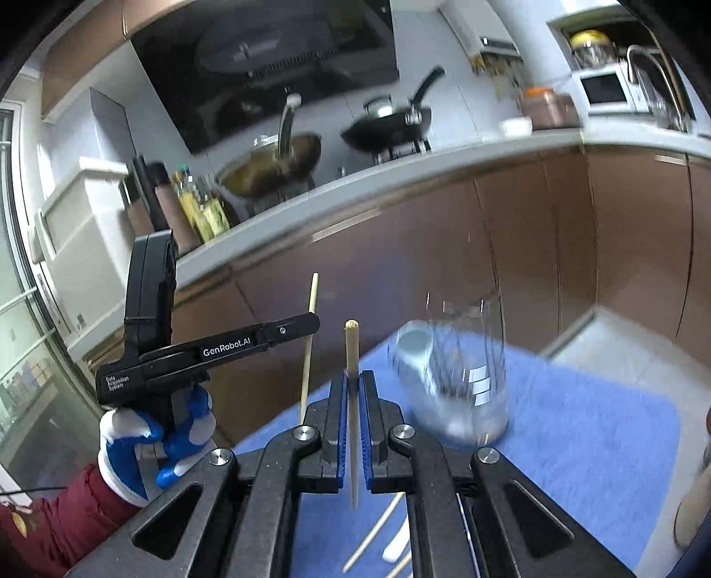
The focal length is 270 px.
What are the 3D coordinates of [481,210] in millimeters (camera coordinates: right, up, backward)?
(307, 236, -568)

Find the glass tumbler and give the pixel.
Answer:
[467,369]

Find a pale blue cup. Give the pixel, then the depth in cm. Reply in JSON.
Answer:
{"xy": [413, 345], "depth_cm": 34.4}

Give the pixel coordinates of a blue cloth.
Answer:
(578, 427)

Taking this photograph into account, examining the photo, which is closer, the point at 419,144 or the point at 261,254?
the point at 261,254

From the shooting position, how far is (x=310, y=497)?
12.58 inches

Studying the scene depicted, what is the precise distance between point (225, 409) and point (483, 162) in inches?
33.77

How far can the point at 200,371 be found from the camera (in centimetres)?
13.1

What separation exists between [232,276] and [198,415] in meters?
0.39

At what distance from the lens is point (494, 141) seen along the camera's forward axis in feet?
1.65

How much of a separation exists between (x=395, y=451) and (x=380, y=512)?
0.938 ft

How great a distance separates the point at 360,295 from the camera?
57.1 centimetres

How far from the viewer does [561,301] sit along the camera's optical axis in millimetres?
753

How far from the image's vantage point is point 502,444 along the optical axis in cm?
28.4

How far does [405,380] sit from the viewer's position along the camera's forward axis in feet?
1.11

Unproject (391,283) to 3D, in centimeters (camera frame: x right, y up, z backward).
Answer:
(8.5, 5.6, -57.9)

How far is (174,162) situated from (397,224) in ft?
3.03

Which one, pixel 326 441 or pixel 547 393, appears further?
pixel 547 393

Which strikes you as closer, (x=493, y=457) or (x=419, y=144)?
(x=493, y=457)

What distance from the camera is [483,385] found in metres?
0.26
